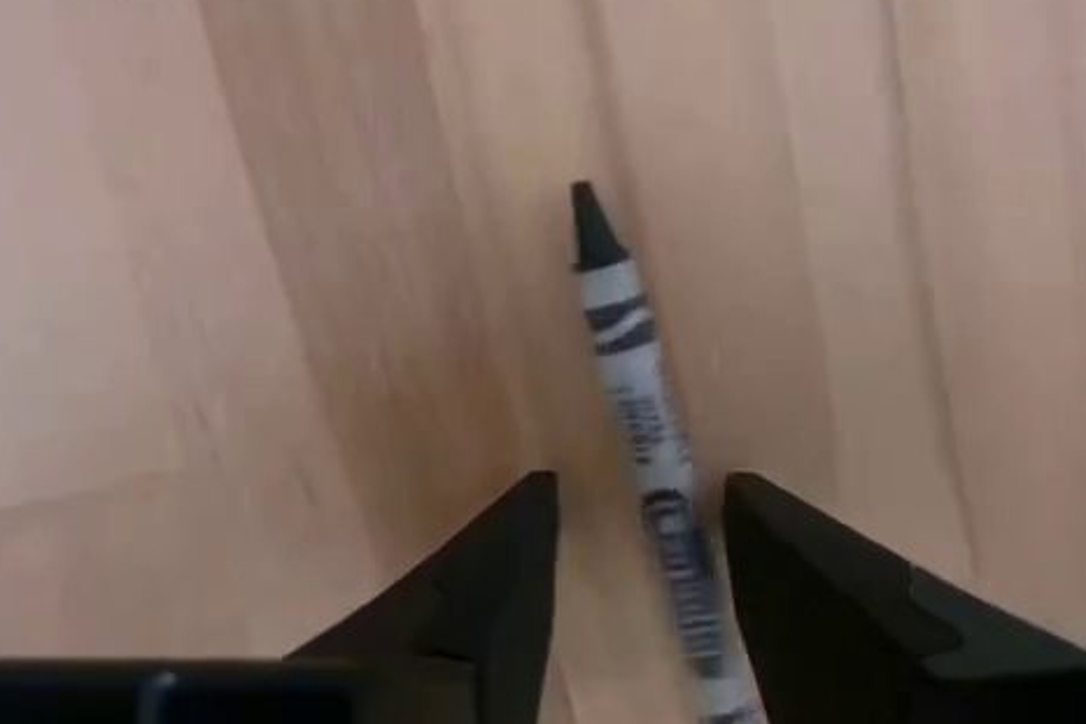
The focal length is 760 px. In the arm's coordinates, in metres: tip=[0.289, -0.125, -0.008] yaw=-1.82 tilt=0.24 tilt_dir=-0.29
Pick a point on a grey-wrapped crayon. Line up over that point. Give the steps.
Grey-wrapped crayon: at (644, 401)
Spot straight below the gripper: (649, 497)
Gap right in the image ≈ -0.002 m
Gap up in the image ≈ 0.014 m
Image right, in the arm's axes = (cos(yaw), sin(yaw)) = (cos(-1.82), sin(-1.82)) = (-0.247, -0.969)
Image up, in the arm's axes = (-sin(yaw), cos(yaw)) = (0.969, -0.247)
Move = gap right × image right + gap up × image up = -0.002 × (-0.247, -0.969) + 0.014 × (0.969, -0.247) = (0.014, -0.002) m
New position = tip + move = (0.289, -0.125) + (0.014, -0.002) = (0.303, -0.127) m
Length of the move = √(0.014² + (-0.002)²) = 0.014 m
Lined up before the move (within 0.02 m)? 0.014 < 0.02, so yes
